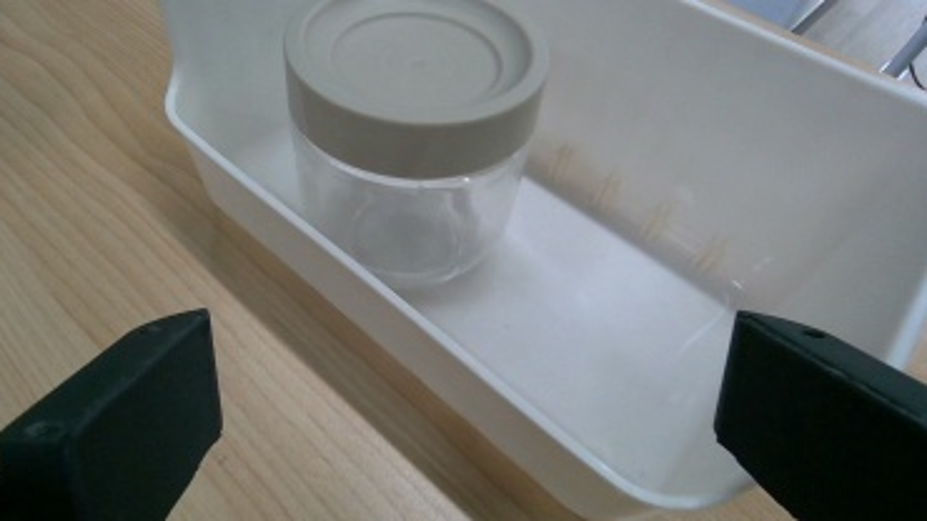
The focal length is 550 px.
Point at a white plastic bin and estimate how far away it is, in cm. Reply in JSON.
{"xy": [737, 181], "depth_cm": 20.3}
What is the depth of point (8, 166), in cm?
24.6
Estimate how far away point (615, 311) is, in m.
0.218
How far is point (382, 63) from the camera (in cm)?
16.3
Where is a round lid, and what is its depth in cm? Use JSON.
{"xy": [417, 73], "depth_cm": 16.2}
